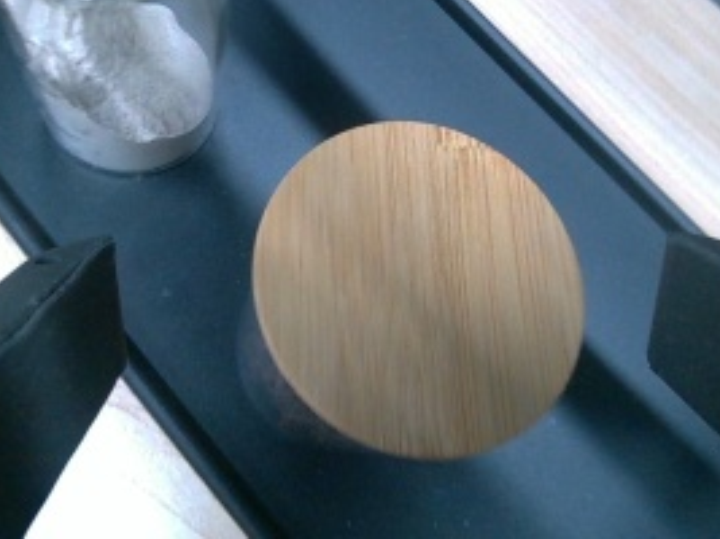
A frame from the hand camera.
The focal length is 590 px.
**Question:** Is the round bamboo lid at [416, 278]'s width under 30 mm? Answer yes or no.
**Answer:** no

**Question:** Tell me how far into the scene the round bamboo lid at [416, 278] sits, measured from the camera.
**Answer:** around 11.4 cm

